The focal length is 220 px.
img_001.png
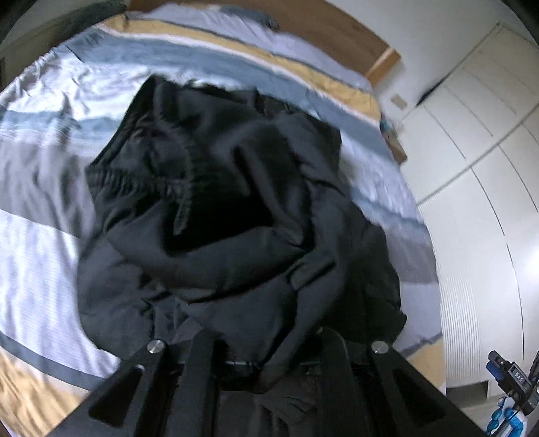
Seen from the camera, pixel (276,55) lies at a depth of 34.8in.
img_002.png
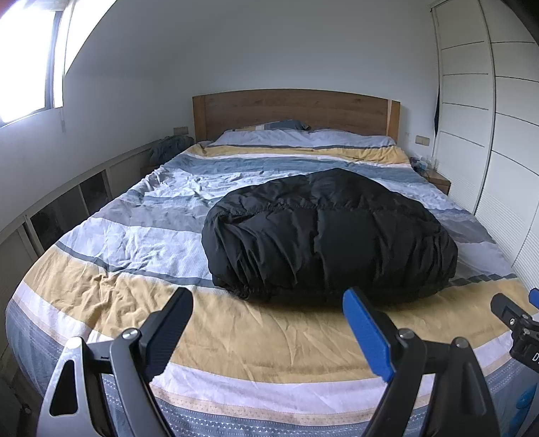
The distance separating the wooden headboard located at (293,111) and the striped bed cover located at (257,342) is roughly 69.7in.
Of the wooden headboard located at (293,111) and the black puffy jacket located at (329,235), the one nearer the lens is the black puffy jacket.
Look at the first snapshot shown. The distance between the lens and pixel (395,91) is 52.6in.
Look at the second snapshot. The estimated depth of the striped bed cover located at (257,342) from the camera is 12.0in.
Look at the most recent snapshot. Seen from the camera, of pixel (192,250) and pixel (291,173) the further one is pixel (291,173).
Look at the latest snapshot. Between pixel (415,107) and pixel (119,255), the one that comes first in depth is pixel (119,255).
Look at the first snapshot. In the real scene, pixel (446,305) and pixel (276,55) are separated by 67.5in, point to point.
